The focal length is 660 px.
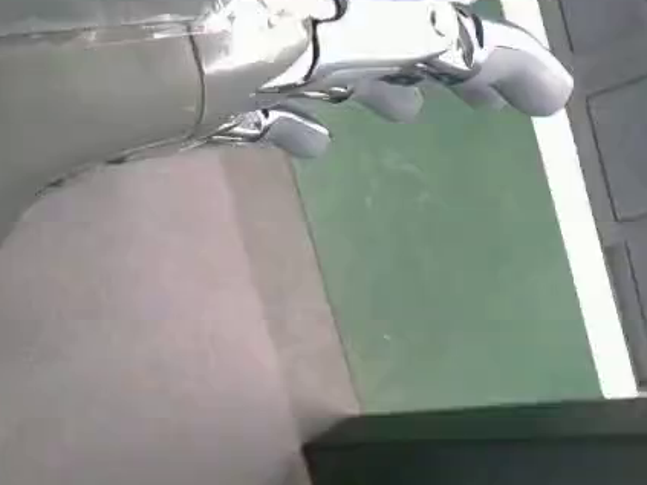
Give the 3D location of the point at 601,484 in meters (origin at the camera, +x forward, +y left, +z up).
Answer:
(0.210, -0.095, -0.083)

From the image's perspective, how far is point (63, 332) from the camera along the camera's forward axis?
25.0 centimetres

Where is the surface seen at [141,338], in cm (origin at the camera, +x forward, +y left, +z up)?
(27.1, 7.1, -3.9)

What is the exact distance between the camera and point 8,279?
9.51 inches

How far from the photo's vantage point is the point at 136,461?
0.844ft

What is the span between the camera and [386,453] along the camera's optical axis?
0.904 feet

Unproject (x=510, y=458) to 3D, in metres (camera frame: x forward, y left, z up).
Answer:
(0.234, -0.070, -0.081)

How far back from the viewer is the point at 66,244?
259 millimetres

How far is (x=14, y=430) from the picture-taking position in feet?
0.755

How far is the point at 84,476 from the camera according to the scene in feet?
0.794

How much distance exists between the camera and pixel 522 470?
23.1cm

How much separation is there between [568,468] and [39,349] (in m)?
0.191

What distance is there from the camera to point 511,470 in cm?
23.4
